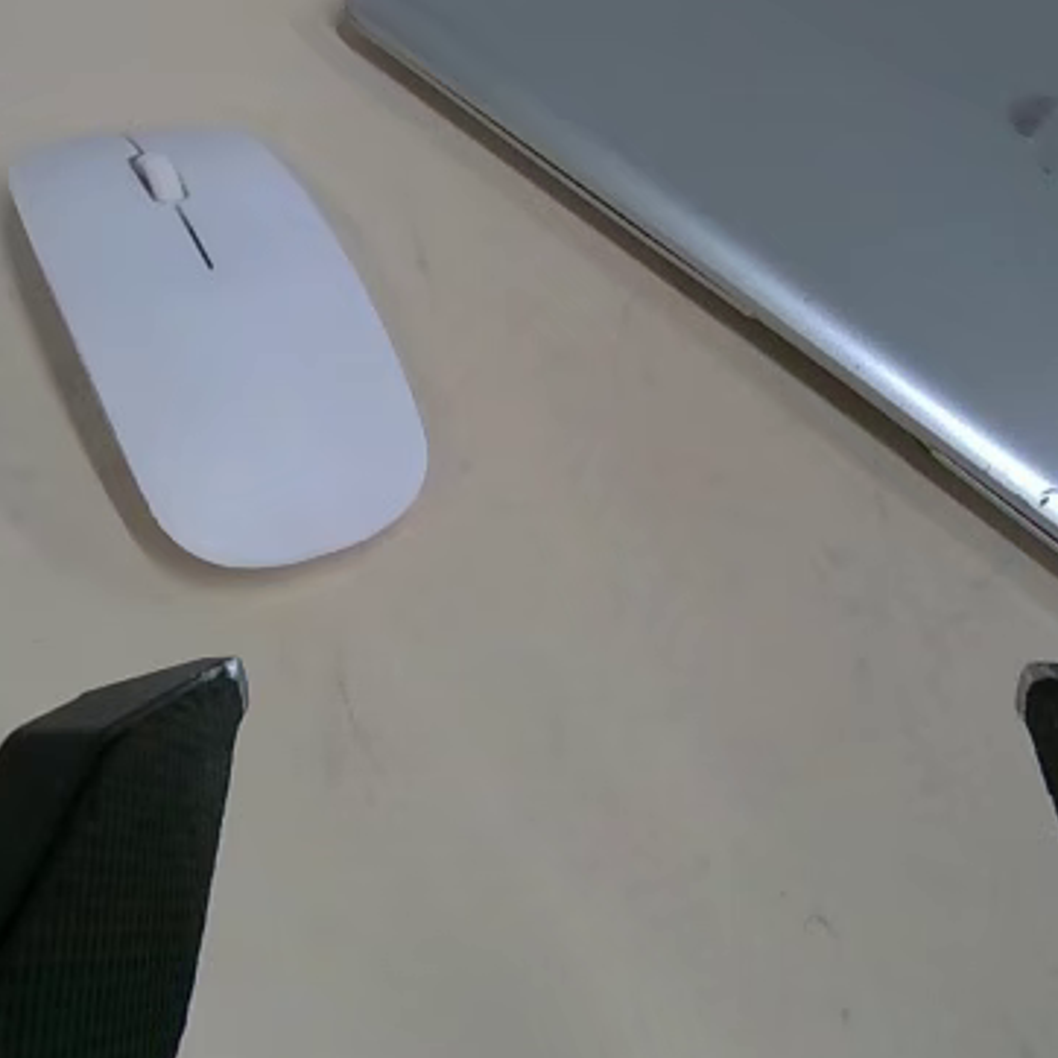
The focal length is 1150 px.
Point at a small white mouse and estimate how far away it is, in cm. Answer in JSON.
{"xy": [241, 360], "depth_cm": 22.0}
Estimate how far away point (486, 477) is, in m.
0.224
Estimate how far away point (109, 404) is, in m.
0.210
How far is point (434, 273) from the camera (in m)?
0.254
